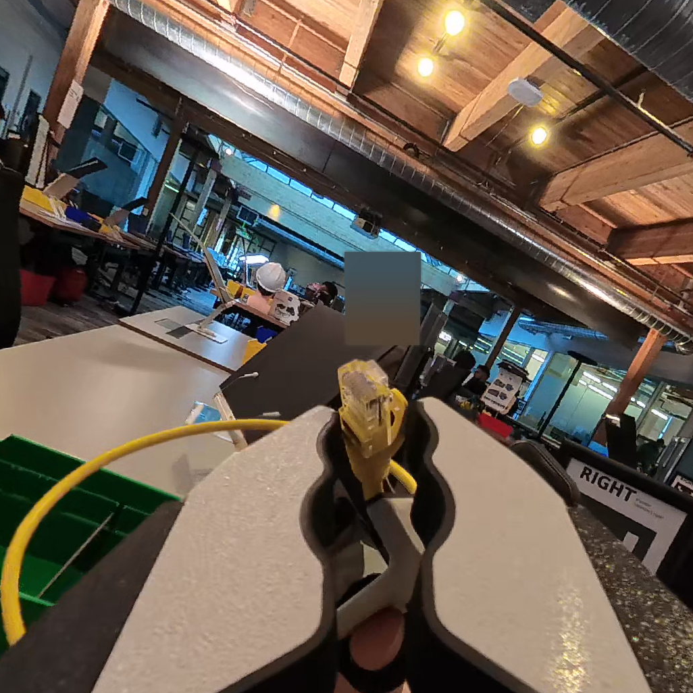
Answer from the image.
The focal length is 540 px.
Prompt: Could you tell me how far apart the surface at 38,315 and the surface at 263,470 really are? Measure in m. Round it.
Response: Looks like 4.99 m.

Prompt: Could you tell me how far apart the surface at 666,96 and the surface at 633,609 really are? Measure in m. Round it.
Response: Looks like 4.82 m.

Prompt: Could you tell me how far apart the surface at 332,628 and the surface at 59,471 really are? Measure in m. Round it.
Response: Looks like 0.51 m.

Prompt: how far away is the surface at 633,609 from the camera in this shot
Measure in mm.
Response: Roughly 68 mm.

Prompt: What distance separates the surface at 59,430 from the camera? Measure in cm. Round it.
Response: 88 cm, roughly.

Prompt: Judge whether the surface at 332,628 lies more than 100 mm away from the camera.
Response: no

